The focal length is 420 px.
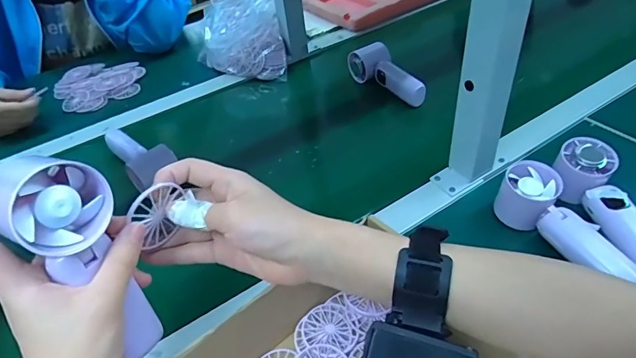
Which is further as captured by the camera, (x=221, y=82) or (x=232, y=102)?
(x=232, y=102)

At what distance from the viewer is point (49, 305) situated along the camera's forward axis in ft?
0.797

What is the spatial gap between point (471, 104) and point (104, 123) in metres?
0.594

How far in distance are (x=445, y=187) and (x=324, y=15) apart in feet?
1.756

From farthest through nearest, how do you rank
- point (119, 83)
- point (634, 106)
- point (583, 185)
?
point (119, 83), point (634, 106), point (583, 185)

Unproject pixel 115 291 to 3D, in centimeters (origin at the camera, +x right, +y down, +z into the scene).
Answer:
(-12.4, 6.9, 25.9)

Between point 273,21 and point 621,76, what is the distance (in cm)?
61.5

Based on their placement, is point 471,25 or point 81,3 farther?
point 81,3

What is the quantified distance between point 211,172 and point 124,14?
0.634 m

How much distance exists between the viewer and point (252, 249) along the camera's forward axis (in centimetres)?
29.1

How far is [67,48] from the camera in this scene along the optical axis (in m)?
0.900

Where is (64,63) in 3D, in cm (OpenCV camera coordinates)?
(-55.6, -25.3, 92.0)

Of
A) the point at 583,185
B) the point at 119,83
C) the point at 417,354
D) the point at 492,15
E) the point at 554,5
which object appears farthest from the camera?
the point at 554,5

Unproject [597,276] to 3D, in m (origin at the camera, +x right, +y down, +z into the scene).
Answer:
(0.173, 0.060, 0.260)

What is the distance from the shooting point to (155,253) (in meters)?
0.318

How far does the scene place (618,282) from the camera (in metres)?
0.258

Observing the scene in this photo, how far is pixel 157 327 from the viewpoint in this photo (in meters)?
0.314

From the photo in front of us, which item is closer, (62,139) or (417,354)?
(417,354)

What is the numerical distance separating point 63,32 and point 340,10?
1.911 feet

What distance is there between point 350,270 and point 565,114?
86.6 cm

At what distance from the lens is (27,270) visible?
24.9 cm

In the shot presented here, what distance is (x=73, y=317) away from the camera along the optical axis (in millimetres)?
245

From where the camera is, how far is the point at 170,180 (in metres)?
0.305
